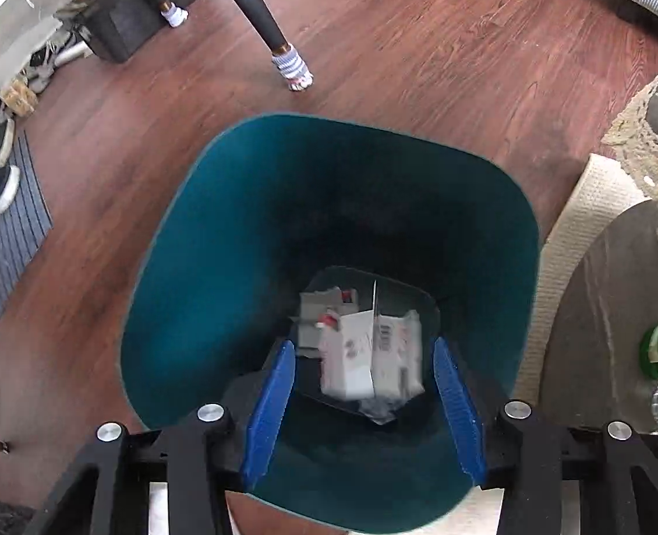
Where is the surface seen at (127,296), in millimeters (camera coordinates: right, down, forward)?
(-340, 52, 532)

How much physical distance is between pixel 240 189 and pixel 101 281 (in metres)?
0.45

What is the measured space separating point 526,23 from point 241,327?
82.7cm

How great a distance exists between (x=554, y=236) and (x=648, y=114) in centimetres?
33.5

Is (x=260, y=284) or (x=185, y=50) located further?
(x=185, y=50)

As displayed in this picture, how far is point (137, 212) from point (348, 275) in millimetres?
405

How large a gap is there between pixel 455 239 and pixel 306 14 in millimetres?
687

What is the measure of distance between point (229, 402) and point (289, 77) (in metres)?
0.60

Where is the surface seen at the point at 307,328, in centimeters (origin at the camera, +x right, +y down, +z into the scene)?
(-2.9, 7.9, 45.4)

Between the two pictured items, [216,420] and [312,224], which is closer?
[216,420]

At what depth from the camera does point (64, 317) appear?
549mm

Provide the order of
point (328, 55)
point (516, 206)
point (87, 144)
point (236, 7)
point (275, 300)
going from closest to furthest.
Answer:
point (516, 206), point (275, 300), point (328, 55), point (87, 144), point (236, 7)

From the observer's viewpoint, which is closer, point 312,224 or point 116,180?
point 312,224

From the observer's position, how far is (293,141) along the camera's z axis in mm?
244

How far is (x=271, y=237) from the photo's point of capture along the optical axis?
34.8 centimetres

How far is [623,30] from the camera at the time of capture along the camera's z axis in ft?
1.74

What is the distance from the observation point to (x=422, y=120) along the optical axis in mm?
531

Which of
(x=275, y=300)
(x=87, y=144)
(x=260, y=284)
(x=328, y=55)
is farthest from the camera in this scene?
(x=87, y=144)

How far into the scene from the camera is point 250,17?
43.3cm

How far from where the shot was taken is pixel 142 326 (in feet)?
0.69

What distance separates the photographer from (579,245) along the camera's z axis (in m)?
0.41

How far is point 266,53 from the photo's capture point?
2.107 ft

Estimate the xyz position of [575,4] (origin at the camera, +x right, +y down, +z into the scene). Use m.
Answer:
(0.632, -0.690, 0.576)
